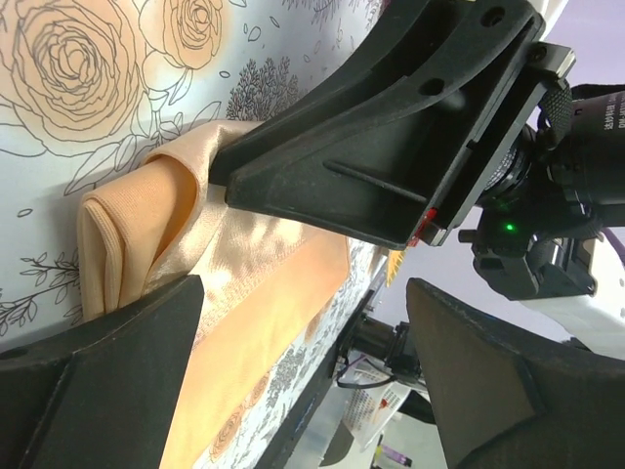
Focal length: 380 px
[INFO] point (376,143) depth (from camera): 141 mm
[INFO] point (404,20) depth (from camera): 158 mm
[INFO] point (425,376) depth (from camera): 125 mm
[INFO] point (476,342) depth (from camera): 88 mm
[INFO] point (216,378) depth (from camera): 193 mm
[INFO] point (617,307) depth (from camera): 269 mm
